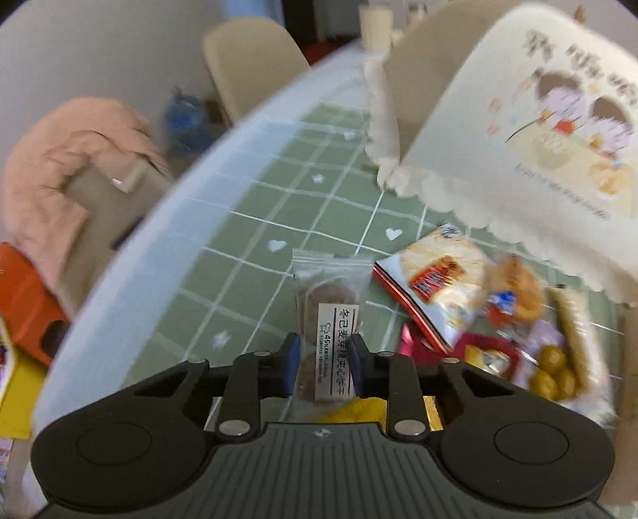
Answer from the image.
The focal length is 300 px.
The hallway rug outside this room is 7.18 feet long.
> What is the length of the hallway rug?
The hallway rug is 7.18 feet long.
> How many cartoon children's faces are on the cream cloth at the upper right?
Two
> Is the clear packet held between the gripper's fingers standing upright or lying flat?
Upright
> Between the rice-cracker pack @ (x=439, y=280) and the spot at pixel (x=107, y=68), which is at greater depth?
the spot at pixel (x=107, y=68)
> Is distance camera to the white label @ (x=331, y=315) smaller than 8 inches?
yes
> Looking at this photo, what's the depth of the spot at pixel (x=542, y=337)? I need it in inches.
7.8 inches
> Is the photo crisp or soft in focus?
The photo looks soft and slightly blurry, especially in the background.
